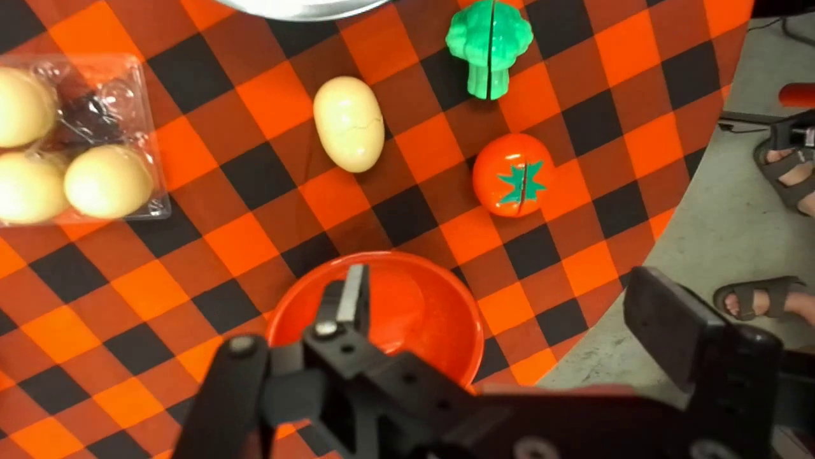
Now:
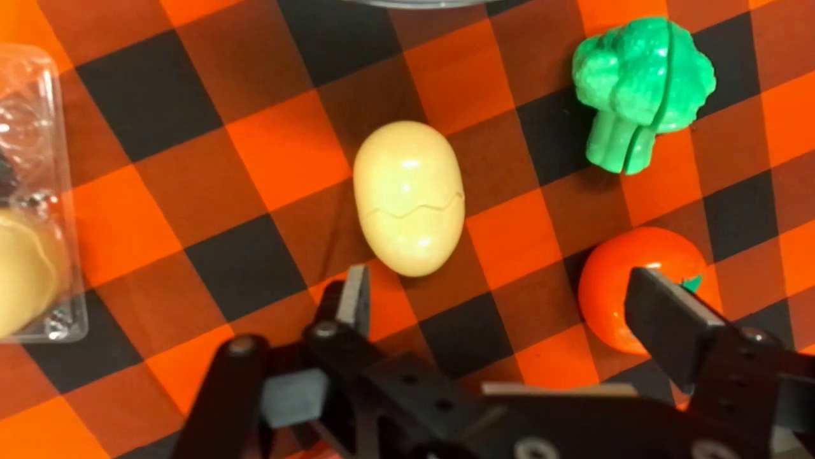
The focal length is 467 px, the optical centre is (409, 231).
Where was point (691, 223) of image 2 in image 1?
[553, 130]
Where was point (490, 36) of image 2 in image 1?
[396, 16]
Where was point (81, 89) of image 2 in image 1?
[151, 73]
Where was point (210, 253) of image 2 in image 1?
[235, 167]
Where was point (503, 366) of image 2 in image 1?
[432, 235]
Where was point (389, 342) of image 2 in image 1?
[354, 221]
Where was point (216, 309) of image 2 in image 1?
[242, 203]
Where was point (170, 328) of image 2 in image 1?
[217, 216]
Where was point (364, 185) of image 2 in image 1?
[320, 118]
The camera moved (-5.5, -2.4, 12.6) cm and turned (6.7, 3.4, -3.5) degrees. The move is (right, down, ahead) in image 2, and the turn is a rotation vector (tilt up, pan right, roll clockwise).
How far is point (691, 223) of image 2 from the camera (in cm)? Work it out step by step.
Match in image 1: (553, 130)
Lens distortion: small
With the camera's turn undone = (553, 130) rotated by (-6.7, -3.4, 3.5) degrees = (525, 195)
Shift in x = 525 − 691 = -166 px
Pixels from centre = 525 − 409 = 116 px
Depth = (focal length × move right − pixels from centre × move ahead) ÷ shift = (467 × (-5.5) − 116 × 12.6) ÷ (-166) = (-2568.5 − 1461.6) ÷ (-166) = -4030.1 ÷ (-166) = 24.3 cm
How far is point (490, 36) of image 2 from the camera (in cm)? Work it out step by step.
Match in image 1: (396, 16)
Lens distortion: small
With the camera's turn undone = (396, 16) rotated by (-6.7, -3.4, 3.5) degrees = (380, 77)
Shift in x = 380 − 490 = -110 px
Pixels from centre = 380 − 409 = -29 px
Depth = (focal length × move right − pixels from centre × move ahead) ÷ shift = (467 × (-5.5) − (-29) × 12.6) ÷ (-110) = (-2568.5 − (-365.4)) ÷ (-110) = -2203.1 ÷ (-110) = 20.0 cm
